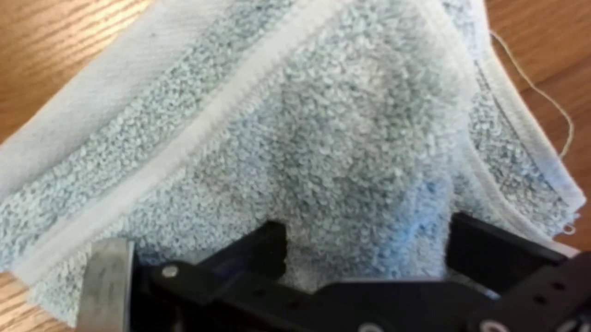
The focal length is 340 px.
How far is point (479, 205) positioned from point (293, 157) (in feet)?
0.266

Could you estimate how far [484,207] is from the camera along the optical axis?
142 millimetres

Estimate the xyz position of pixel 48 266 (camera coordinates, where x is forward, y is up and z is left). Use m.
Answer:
(0.127, -0.037, 0.093)

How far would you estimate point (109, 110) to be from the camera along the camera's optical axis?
0.406 feet

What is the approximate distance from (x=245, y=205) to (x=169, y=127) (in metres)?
0.041

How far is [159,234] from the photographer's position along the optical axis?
129 millimetres

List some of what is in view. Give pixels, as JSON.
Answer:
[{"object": "pale thread", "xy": [533, 85]}]

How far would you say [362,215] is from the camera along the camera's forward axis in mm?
131

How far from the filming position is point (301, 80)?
12.3 centimetres

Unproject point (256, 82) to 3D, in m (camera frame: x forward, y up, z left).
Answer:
(0.124, 0.031, 0.015)

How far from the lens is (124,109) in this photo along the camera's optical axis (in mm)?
125

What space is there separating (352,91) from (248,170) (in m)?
0.049

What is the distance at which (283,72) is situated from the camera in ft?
0.405

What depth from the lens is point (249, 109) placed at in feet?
0.412

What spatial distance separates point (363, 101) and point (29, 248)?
0.134 metres
